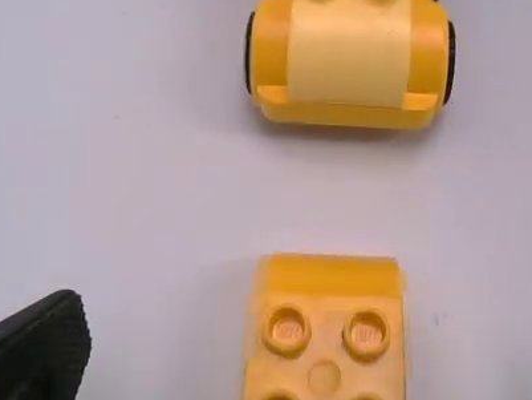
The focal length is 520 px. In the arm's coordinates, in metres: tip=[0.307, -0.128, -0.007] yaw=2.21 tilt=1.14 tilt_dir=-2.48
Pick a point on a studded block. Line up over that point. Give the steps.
Studded block: pixel (324, 370)
Going straight down, the gripper lands at: (340, 332)
Error right in the picture: about -0.003 m
Error up in the picture: about -0.008 m
Picture right, in the arm's axes = (cos(yaw), sin(yaw)) = (cos(2.21), sin(2.21)) = (-0.597, 0.803)
Picture up, in the arm's axes = (-sin(yaw), cos(yaw)) = (-0.803, -0.597)
Move = error right * picture right + error up * picture up = -0.003 * (-0.597, 0.803) + (-0.008) * (-0.803, -0.597) = (0.008, 0.002) m
New position = tip + move = (0.307, -0.128) + (0.008, 0.002) = (0.315, -0.126) m
Length of the move = sqrt(0.008^2 + 0.002^2) = 0.008 m
Already lined up (within 0.02 m)? 0.008 < 0.02, so yes
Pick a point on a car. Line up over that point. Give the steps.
Car: pixel (350, 9)
Going straight down, the gripper lands at: (340, 332)
Error right in the picture: about 0.005 m
Error up in the picture: about 0.077 m
Picture right, in the arm's axes = (cos(yaw), sin(yaw)) = (cos(2.21), sin(2.21)) = (-0.597, 0.803)
Picture up, in the arm's axes = (-sin(yaw), cos(yaw)) = (-0.803, -0.597)
Move = error right * picture right + error up * picture up = 0.005 * (-0.597, 0.803) + 0.077 * (-0.803, -0.597) = (-0.065, -0.042) m
New position = tip + move = (0.307, -0.128) + (-0.065, -0.042) = (0.242, -0.170) m
Length of the move = sqrt((-0.065)^2 + (-0.042)^2) = 0.077 m
Already lined up (within 0.02 m)? 0.077 >= 0.02, so no
